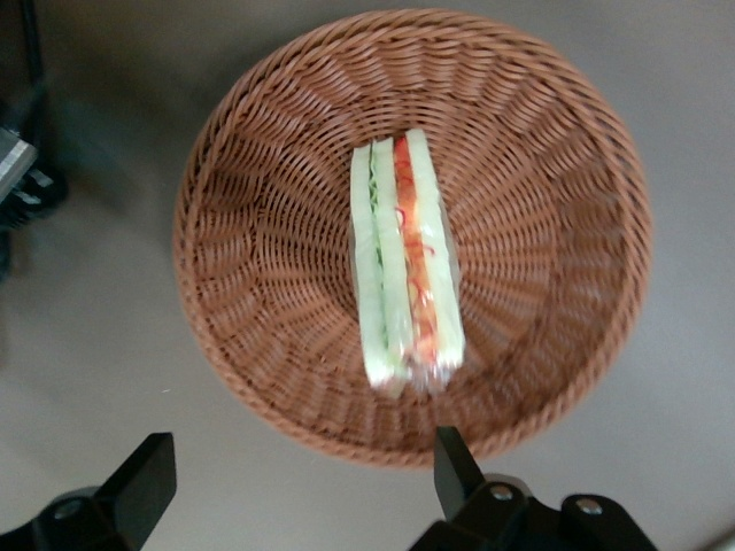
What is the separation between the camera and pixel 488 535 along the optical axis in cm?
9.0

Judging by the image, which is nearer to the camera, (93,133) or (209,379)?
(93,133)

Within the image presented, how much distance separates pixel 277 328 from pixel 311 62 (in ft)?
0.616

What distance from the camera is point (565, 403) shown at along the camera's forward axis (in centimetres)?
29.3

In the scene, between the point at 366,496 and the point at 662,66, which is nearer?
the point at 662,66

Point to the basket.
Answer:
(253, 207)

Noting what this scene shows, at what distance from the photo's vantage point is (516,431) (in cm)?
30.2

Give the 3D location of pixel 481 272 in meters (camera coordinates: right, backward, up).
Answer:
(0.078, -0.313, 0.006)

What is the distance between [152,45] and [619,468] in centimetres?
48.6

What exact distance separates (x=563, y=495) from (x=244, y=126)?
39.3 cm

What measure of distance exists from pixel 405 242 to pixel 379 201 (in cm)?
3.3

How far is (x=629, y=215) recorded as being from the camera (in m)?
0.254

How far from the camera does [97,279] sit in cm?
34.7

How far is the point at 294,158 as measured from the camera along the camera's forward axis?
299mm

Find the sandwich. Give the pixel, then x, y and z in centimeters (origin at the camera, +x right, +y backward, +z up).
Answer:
(403, 258), at (1.7, -23.0, 1.2)

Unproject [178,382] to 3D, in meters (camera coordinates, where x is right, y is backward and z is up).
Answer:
(-0.162, -0.373, -0.085)

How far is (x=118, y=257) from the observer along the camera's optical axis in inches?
13.42

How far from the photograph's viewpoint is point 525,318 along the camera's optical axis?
32.3 centimetres

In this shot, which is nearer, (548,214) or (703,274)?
(548,214)
